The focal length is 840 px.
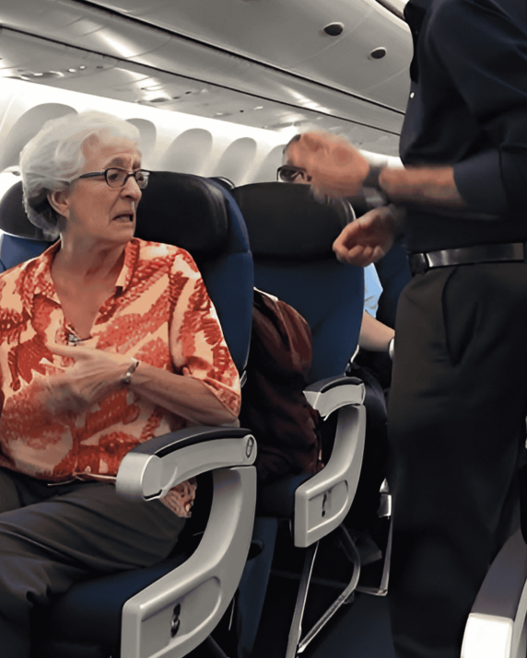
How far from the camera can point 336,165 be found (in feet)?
5.09

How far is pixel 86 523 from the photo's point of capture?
65.1 inches

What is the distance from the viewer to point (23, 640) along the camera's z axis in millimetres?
1473

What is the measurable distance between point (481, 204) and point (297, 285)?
4.14ft

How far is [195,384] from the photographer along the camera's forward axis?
1791 millimetres

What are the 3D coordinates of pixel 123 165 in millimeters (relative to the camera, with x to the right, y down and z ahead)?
(-336, -395, 2010)

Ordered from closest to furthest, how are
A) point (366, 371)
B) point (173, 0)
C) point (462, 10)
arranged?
point (462, 10)
point (366, 371)
point (173, 0)

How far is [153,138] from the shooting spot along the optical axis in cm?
736

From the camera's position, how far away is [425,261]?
5.50 feet

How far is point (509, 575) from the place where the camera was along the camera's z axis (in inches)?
45.3

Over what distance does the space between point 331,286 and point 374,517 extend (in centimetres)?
107

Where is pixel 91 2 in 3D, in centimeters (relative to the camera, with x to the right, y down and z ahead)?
(-78, -148, 374)

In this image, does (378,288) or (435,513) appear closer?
(435,513)

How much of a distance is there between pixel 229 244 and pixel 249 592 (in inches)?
37.0

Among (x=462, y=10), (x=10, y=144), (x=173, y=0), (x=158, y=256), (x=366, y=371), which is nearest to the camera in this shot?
(x=462, y=10)

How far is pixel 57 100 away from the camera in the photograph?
573 centimetres

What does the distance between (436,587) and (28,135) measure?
4833 mm

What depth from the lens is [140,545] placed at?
1.69m

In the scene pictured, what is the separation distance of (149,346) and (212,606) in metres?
0.56

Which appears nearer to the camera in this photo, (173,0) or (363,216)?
(363,216)

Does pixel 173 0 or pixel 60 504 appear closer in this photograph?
pixel 60 504

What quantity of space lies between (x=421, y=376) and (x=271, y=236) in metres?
1.17

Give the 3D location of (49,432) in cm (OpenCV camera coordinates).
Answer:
(-46, 22, 182)
